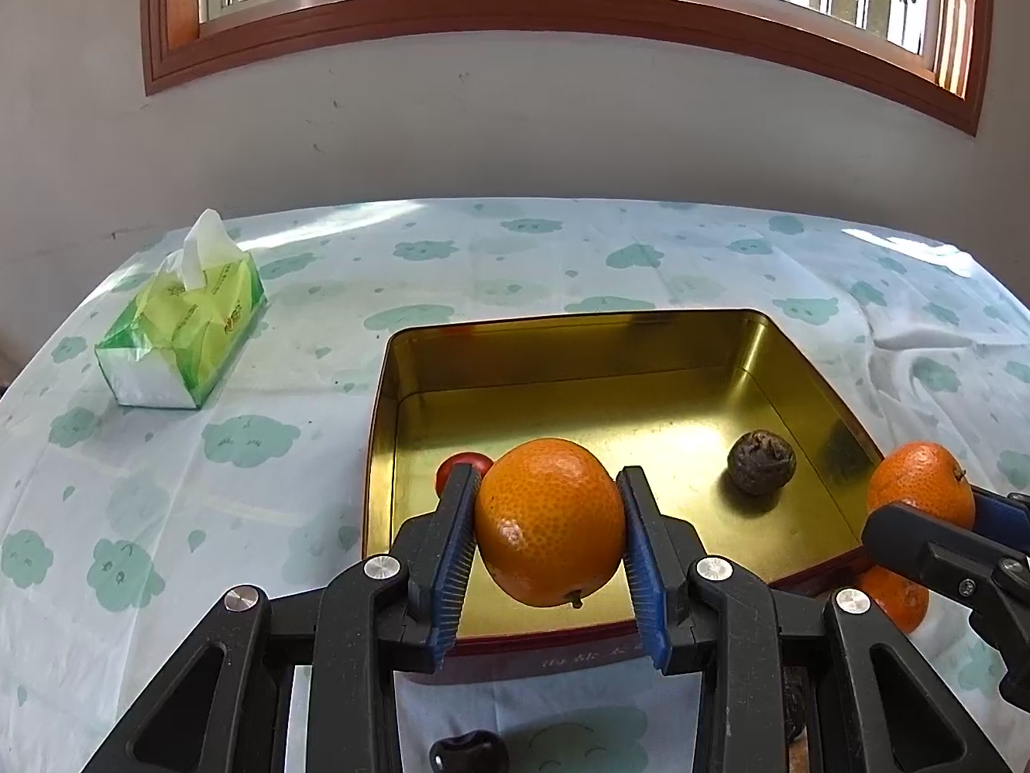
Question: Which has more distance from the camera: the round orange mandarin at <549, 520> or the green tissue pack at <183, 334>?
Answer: the green tissue pack

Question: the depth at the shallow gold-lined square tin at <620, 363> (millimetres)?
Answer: 303 mm

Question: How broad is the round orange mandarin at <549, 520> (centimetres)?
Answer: 3.3 cm

